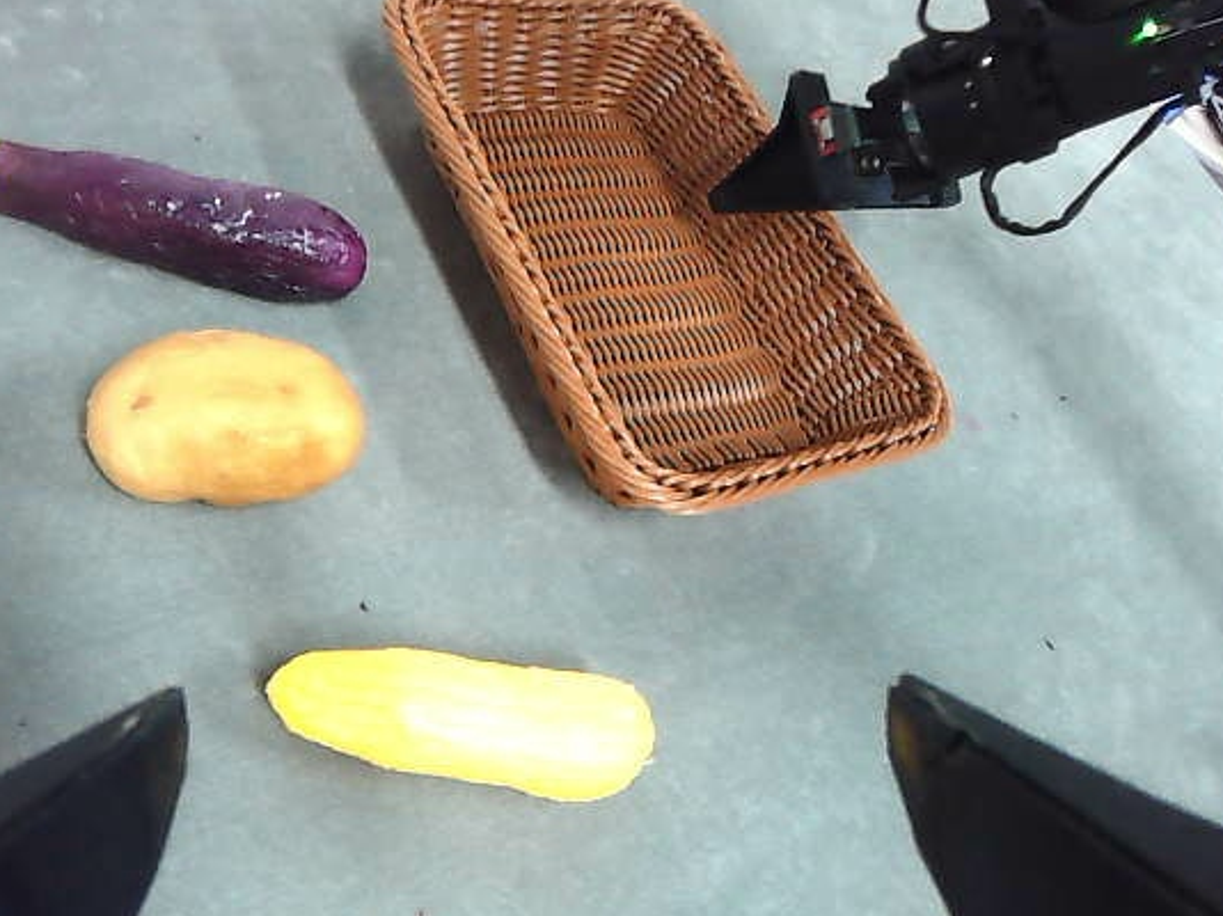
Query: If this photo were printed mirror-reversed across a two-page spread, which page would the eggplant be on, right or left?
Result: Right
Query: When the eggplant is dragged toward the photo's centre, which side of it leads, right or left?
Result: Right
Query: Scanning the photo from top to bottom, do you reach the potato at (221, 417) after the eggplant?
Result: Yes
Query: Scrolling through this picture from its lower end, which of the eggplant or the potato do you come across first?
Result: The potato
